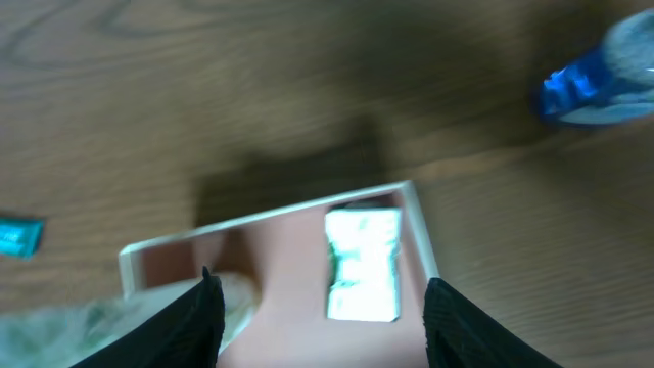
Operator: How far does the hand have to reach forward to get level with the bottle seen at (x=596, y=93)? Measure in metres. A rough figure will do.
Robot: 0.15
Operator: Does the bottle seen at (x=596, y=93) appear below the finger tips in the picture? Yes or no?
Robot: No
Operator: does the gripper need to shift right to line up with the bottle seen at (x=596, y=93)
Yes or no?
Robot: Yes
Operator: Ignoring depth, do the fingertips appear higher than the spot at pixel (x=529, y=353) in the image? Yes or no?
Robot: Yes
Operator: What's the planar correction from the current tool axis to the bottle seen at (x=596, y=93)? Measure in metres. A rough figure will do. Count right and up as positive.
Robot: [0.18, 0.03]
